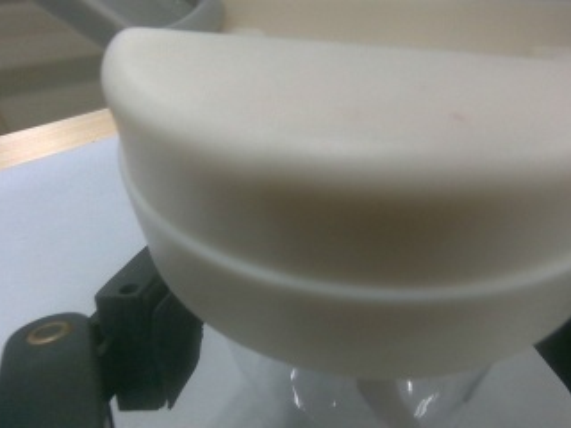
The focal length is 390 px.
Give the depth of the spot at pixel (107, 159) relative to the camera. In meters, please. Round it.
0.25
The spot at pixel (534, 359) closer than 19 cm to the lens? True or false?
true
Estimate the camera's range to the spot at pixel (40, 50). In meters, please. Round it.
1.21
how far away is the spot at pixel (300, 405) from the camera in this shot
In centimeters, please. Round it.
12
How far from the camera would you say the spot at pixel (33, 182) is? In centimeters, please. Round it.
23
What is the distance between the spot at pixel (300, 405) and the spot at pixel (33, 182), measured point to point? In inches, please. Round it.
8
